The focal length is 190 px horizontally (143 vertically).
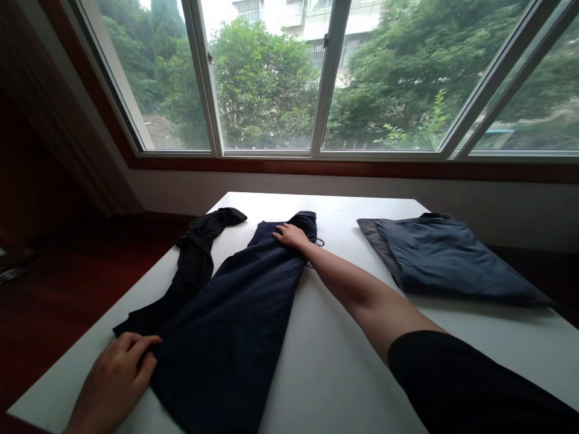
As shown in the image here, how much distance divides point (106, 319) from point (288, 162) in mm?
1461

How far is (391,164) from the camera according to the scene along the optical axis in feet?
4.625

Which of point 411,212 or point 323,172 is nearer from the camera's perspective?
point 411,212

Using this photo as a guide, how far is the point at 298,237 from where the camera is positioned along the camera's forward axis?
581 millimetres

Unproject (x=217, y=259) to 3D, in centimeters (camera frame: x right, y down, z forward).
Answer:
(-21.0, 16.7, 52.1)

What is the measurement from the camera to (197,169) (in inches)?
60.36

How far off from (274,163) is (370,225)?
1051 mm

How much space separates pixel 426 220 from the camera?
2.320ft

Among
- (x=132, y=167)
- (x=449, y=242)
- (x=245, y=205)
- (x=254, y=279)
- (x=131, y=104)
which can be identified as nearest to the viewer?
(x=254, y=279)

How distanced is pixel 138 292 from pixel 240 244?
0.310 metres

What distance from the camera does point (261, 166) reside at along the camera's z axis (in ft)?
5.002

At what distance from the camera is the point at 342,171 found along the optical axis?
5.139ft

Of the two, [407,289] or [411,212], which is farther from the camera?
[411,212]

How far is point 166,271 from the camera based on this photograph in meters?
0.453

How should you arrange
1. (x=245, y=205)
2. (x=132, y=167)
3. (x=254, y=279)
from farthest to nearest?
(x=132, y=167) → (x=245, y=205) → (x=254, y=279)

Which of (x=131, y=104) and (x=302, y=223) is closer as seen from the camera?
(x=302, y=223)

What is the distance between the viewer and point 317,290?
0.469m

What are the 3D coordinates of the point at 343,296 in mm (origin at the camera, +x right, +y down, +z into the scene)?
(93, 191, 371)

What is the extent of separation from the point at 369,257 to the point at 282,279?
0.302 meters

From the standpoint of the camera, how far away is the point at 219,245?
0.589 metres

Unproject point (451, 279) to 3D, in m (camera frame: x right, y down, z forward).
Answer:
(0.352, 0.186, 0.512)

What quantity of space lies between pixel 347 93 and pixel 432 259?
982.1 cm

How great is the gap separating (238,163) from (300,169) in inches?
20.02
